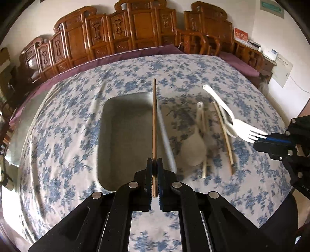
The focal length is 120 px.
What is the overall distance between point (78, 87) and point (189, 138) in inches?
19.17

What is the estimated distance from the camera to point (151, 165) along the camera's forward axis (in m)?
0.106

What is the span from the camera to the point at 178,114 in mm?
300

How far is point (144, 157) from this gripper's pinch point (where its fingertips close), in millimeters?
110

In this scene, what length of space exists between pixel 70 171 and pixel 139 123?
207 mm

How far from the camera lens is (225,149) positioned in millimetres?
238

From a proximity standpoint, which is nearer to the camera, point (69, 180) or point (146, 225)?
point (146, 225)

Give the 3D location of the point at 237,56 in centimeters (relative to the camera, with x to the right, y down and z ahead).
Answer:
(104.9, -95.7, 101.2)

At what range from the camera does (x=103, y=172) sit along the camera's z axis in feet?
0.609

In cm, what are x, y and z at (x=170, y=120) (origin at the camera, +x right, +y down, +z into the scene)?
(3.9, -2.9, 29.1)

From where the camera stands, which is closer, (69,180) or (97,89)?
(69,180)

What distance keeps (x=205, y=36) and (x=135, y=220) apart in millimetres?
972

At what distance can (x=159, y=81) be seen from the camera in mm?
391

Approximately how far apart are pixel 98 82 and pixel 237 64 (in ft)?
3.617

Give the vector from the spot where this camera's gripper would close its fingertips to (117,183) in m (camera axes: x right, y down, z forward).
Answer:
(-0.071, 0.065, 0.075)

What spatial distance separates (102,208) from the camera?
0.190 ft

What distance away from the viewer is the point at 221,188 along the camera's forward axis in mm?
189

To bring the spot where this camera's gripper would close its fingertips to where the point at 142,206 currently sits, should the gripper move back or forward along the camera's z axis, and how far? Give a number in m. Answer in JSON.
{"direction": "back", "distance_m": 0.065}

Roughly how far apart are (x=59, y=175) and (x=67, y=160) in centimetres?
4.7

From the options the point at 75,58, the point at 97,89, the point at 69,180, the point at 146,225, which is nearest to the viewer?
the point at 146,225

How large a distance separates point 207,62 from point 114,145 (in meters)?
0.620

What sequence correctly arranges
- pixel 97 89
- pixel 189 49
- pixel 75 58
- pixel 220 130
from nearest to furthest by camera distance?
1. pixel 220 130
2. pixel 97 89
3. pixel 189 49
4. pixel 75 58

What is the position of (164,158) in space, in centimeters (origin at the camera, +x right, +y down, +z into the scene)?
(2.0, 5.3, 23.4)

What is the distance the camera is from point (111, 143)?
25.6cm

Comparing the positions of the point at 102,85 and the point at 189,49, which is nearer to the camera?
the point at 102,85

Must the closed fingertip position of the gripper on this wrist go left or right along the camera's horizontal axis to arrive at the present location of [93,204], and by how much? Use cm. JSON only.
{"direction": "left", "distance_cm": 3.7}

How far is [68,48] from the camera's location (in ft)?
2.522
